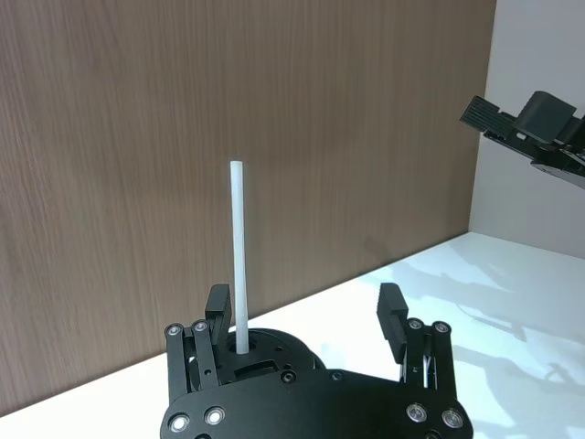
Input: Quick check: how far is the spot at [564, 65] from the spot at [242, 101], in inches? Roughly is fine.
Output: Straight line: 22 in.
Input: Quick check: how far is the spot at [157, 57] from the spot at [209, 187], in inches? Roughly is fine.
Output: Straight line: 5 in.
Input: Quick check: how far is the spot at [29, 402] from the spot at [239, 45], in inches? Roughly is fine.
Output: Straight line: 15 in.
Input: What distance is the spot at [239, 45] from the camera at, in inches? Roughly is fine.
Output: Approximately 14 in.
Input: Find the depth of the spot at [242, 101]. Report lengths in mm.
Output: The camera is 375 mm from the spot at [242, 101].
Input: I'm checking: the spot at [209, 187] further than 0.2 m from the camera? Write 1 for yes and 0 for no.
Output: 1
